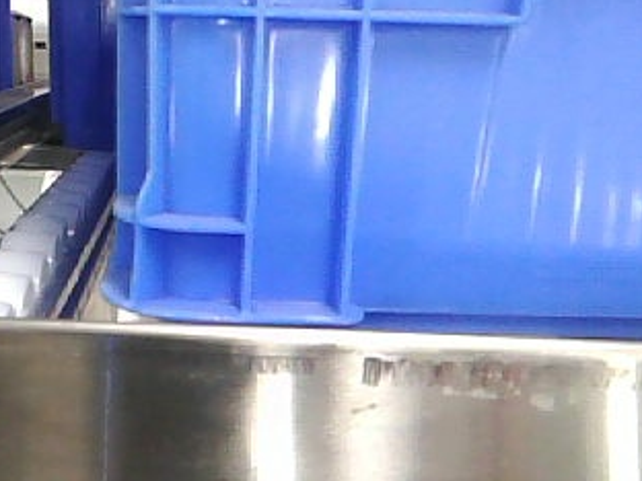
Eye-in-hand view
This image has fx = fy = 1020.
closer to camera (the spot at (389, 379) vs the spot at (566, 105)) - the spot at (389, 379)
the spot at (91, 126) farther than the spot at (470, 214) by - 44.3 cm
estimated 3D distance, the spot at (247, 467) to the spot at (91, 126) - 53.0 cm
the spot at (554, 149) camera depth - 28.5 cm
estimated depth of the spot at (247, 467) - 24.1 cm
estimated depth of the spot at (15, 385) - 21.8 cm
